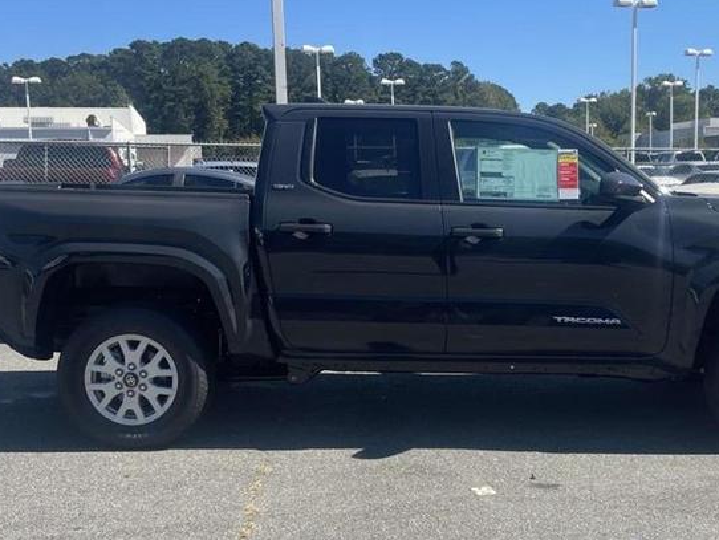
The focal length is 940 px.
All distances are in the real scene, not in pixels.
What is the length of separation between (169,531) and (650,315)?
9.35ft

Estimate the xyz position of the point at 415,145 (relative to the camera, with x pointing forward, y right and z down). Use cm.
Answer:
(556, 34, -74)

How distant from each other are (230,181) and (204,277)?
716 cm

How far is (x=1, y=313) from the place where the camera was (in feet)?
18.8

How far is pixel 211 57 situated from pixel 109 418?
74128mm

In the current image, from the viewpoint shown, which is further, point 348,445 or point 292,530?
point 348,445

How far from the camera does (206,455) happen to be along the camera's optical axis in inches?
220

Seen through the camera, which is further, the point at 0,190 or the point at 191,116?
the point at 191,116

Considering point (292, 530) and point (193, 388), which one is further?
point (193, 388)

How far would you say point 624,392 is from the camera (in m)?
6.81

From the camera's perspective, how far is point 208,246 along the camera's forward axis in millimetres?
5488

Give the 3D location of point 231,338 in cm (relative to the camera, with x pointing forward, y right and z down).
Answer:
(556, -74, 40)

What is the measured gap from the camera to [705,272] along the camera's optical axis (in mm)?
5218

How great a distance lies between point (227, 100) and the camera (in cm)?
5589

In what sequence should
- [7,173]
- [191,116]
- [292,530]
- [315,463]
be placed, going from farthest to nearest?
1. [191,116]
2. [7,173]
3. [315,463]
4. [292,530]

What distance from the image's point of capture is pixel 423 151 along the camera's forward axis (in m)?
5.54

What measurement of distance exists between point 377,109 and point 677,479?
2.75m

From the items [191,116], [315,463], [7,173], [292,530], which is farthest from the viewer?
[191,116]

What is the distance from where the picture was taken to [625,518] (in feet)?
14.7

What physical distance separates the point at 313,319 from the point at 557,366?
1459 millimetres

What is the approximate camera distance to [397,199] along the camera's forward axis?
549cm

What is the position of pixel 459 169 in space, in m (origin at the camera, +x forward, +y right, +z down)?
(5.50, 0.59, -0.59)

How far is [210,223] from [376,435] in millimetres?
1643
